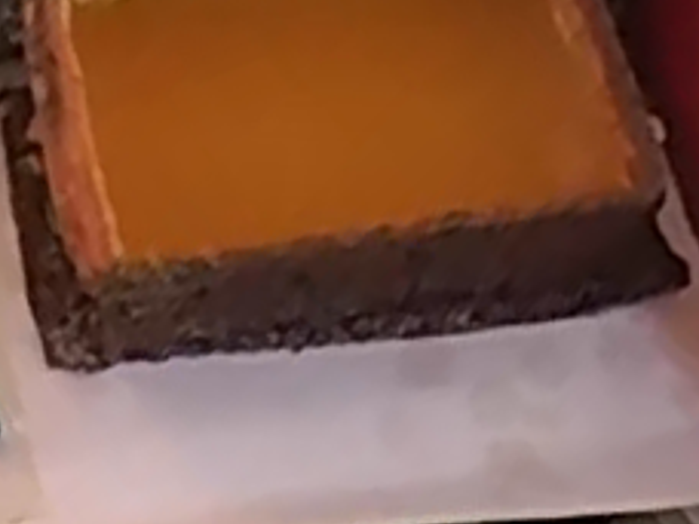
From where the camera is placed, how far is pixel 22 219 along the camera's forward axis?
0.636 meters

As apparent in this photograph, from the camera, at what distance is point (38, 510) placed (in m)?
0.583

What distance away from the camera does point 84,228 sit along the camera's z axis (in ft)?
1.865

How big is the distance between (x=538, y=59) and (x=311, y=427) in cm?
15.1

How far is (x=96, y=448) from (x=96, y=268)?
0.233 feet

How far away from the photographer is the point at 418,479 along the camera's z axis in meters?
0.600

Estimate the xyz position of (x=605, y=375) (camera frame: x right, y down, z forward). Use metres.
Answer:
(0.091, 0.040, 0.633)

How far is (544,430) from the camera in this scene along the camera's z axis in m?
0.614

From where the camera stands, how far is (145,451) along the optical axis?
0.597 meters

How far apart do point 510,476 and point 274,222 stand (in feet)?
0.430

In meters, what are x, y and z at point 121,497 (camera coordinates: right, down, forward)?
(-0.076, 0.079, 0.585)

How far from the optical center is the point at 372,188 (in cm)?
63.6

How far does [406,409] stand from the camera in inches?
24.38

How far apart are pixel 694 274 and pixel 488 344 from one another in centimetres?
8.2

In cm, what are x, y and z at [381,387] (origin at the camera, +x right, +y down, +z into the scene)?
(1.1, 4.4, 62.4)

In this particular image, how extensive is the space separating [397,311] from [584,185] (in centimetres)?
7.9

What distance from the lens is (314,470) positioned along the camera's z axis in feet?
1.952

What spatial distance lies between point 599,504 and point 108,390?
172mm
